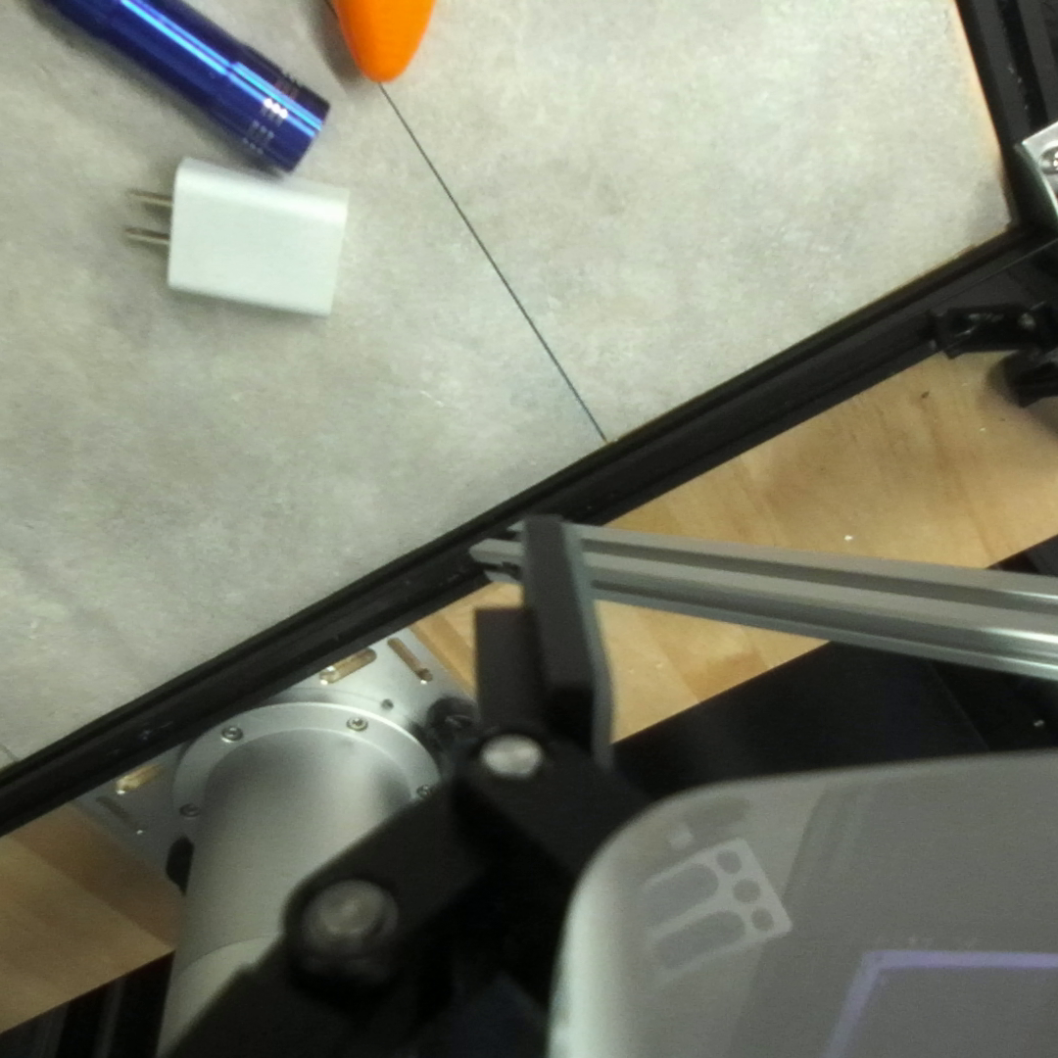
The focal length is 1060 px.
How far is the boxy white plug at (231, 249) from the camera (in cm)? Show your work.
True size ≈ 3.8 cm
Endpoints: (223, 297), (244, 173)
Size in pixels = √((244 − 223)² + (297 − 173)²) = 126 px
Depth = focal length × true size / size in pixels = 1060 × 3.8 / 126 = 32.0 cm
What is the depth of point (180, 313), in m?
0.363
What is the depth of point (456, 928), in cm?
10.0
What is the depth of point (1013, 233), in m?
0.366
